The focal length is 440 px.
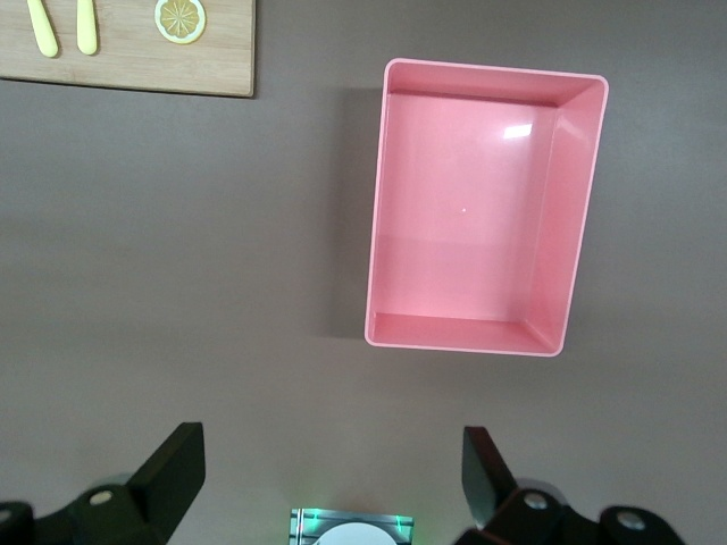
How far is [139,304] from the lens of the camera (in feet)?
1.99

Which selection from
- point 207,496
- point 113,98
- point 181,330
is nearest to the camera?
point 113,98

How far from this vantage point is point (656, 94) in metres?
0.54

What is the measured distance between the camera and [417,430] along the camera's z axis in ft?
2.13

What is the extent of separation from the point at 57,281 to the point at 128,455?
28.1 centimetres

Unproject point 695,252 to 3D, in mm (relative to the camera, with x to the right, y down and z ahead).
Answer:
(443, -29, 585)

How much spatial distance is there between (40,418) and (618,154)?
89.0 centimetres

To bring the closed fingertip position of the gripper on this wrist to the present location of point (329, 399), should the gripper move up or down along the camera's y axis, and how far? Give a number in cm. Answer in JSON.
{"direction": "down", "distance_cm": 12.2}

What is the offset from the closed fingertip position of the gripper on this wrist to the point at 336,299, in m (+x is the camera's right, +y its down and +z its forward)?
(-0.030, -0.026, 0.443)

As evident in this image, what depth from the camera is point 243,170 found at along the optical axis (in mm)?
568

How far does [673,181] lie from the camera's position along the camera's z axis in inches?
22.24

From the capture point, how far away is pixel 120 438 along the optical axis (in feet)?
2.15

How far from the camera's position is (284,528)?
691mm

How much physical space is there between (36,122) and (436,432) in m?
0.68

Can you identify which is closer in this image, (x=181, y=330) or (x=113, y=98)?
(x=113, y=98)

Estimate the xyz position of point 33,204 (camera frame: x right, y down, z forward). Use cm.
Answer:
(-44.1, -9.2, 57.6)

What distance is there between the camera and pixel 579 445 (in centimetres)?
65.1

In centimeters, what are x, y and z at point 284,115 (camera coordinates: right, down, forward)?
(-10.3, -20.0, 55.2)

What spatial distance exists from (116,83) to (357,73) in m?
0.30

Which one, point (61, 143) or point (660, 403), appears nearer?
point (61, 143)

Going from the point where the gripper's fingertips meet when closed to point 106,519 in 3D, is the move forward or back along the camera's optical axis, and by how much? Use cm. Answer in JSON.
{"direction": "back", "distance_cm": 6.6}

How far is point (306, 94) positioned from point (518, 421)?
542 millimetres

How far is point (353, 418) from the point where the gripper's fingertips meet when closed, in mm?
507

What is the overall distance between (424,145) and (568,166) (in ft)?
0.57

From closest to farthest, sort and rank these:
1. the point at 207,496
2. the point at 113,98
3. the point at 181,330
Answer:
the point at 113,98
the point at 181,330
the point at 207,496

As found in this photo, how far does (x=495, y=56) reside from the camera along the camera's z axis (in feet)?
1.75
